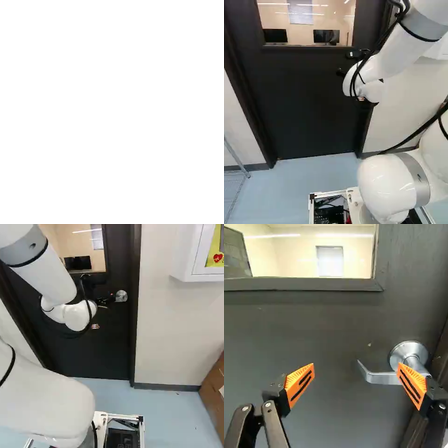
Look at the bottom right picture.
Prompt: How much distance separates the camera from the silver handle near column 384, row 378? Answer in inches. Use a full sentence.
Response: The camera sees the silver handle near column 384, row 378 at a depth of 7.5 in.

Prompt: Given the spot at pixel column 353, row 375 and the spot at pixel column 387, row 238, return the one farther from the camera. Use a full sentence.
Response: From the camera's viewpoint, the farther of the spot at pixel column 353, row 375 and the spot at pixel column 387, row 238 is the spot at pixel column 353, row 375.

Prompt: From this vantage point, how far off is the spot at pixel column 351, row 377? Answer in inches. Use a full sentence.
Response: The distance from the camera to the spot at pixel column 351, row 377 is 10.9 in.

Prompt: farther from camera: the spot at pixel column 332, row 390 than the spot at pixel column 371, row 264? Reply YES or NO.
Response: YES

